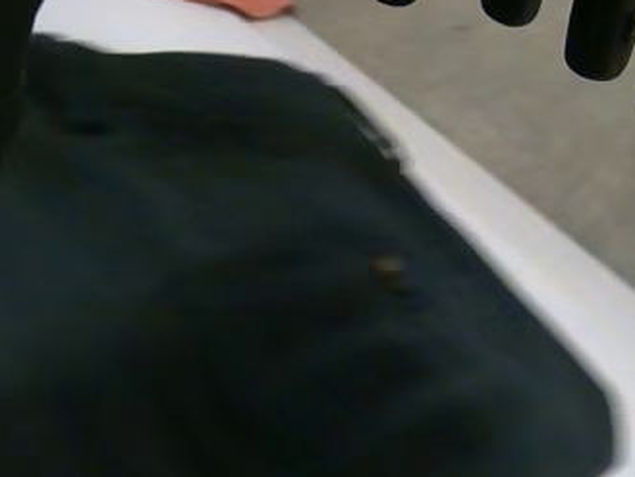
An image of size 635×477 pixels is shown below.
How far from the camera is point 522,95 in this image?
76.5 centimetres

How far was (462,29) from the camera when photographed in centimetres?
80.4

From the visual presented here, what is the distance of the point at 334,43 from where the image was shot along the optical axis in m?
0.90

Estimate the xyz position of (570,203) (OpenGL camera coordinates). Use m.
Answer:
(0.248, 0.034, -0.736)

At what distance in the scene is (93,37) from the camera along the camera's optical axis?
496mm

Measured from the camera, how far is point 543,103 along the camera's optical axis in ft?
2.47

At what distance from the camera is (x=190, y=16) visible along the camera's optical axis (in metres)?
0.66

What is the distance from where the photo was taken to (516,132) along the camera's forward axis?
2.524ft

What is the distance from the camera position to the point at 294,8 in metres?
0.94

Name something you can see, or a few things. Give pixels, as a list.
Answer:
- dark cloth (236, 398)

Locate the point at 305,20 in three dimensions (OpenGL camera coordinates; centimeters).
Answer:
(-1.2, 25.7, -92.5)
